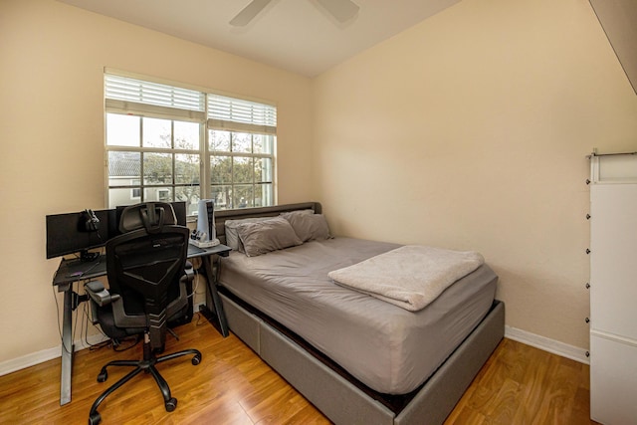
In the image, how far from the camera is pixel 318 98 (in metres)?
4.02

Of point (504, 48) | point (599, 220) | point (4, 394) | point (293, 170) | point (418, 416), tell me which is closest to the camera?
point (418, 416)

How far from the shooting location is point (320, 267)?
7.79 feet

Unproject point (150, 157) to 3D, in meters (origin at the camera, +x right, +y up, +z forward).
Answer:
(-1.70, 0.55, 2.81)

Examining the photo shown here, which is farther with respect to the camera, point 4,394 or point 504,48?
point 504,48

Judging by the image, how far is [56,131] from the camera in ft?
7.52

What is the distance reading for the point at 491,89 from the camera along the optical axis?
7.87 feet

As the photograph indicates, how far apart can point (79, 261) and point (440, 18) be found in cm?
384

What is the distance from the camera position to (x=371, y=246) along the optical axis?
3.05m

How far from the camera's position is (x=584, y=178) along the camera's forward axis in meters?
2.03

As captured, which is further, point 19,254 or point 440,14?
point 440,14

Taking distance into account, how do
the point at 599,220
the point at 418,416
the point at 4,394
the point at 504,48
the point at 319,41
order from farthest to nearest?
the point at 319,41
the point at 504,48
the point at 4,394
the point at 599,220
the point at 418,416

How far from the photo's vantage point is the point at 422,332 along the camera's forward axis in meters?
1.41

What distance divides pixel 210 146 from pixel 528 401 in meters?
3.53

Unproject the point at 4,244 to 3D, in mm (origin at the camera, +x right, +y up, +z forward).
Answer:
(-2393, -243, 2113)

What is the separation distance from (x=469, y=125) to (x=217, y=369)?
2.96 metres

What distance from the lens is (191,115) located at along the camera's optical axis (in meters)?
3.02

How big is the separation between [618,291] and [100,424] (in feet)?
9.95

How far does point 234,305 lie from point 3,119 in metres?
2.25

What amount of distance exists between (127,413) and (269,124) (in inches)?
125

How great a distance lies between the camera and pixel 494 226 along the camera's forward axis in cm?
245

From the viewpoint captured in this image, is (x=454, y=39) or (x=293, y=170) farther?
(x=293, y=170)

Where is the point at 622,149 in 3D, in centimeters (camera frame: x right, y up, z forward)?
(205, 42, 187)
